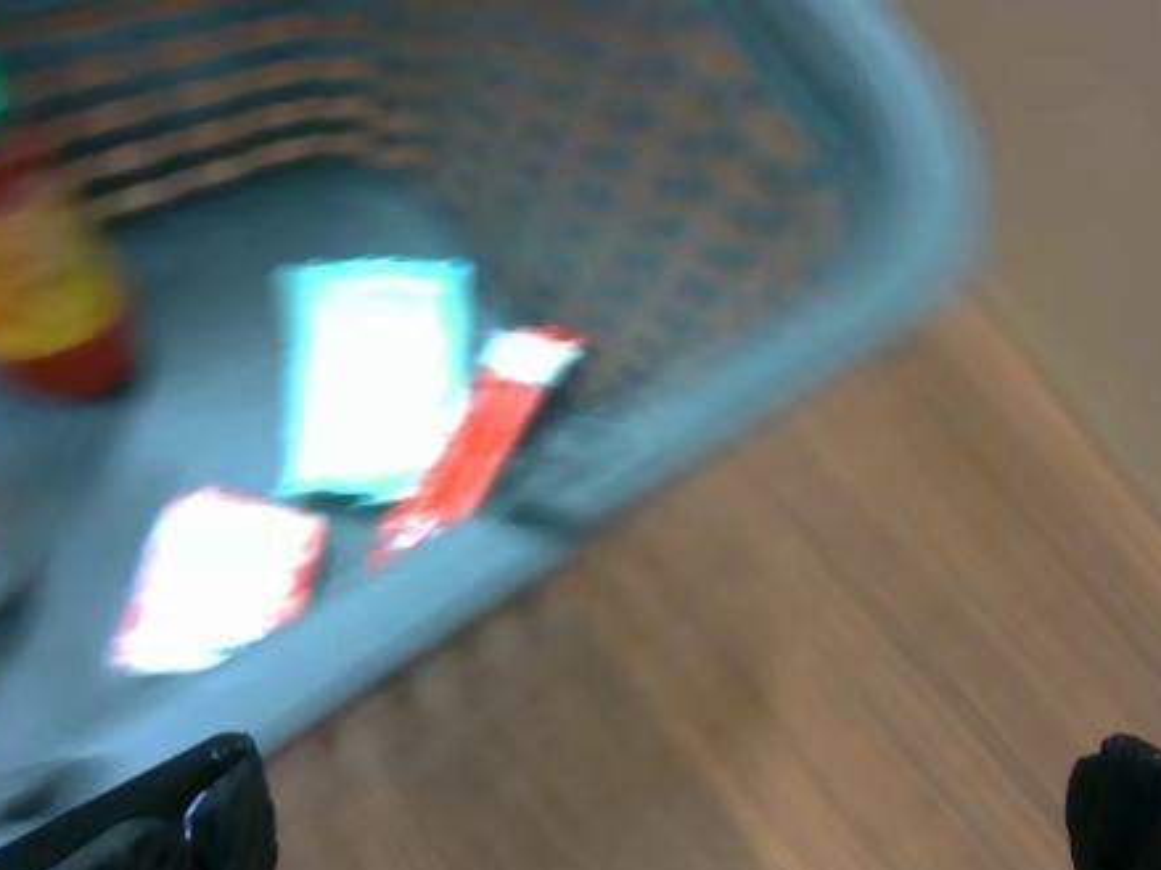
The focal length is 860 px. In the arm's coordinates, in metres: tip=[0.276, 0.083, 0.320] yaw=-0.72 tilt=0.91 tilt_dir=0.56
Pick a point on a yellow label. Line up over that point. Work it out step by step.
Yellow label: at (11, 281)
Where the gripper would land: (428, 825)
Offset right in the picture ≈ -0.172 m
Offset up in the picture ≈ 0.171 m
Picture right, in the arm's axes = (cos(yaw), sin(yaw)) = (cos(-0.72), sin(-0.72)) = (0.752, -0.659)
Picture up, in the arm's axes = (-sin(yaw), cos(yaw)) = (0.659, 0.752)
Move = offset right × picture right + offset up × picture up = -0.172 × (0.752, -0.659) + 0.171 × (0.659, 0.752) = (-0.017, 0.242) m
Goal = tip + move = (0.276, 0.083) + (-0.017, 0.242) = (0.259, 0.325) m
Distance to move = √((-0.017)² + 0.242²) = 0.243 m
Already lined up (within 0.02 m)? 0.243 ≥ 0.02, so no
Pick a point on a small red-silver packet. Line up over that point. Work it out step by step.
Small red-silver packet: at (223, 585)
Where the gripper would land: (428, 825)
Offset right in the picture ≈ -0.098 m
Offset up in the picture ≈ 0.090 m
Picture right, in the arm's axes = (cos(yaw), sin(yaw)) = (cos(-0.72), sin(-0.72)) = (0.752, -0.659)
Picture up, in the arm's axes = (-sin(yaw), cos(yaw)) = (0.659, 0.752)
Move = offset right × picture right + offset up × picture up = -0.098 × (0.752, -0.659) + 0.090 × (0.659, 0.752) = (-0.014, 0.132) m
Goal = tip + move = (0.276, 0.083) + (-0.014, 0.132) = (0.262, 0.215) m
Distance to move = √((-0.014)² + 0.132²) = 0.133 m
Already lined up (within 0.02 m)? 0.133 ≥ 0.02, so no
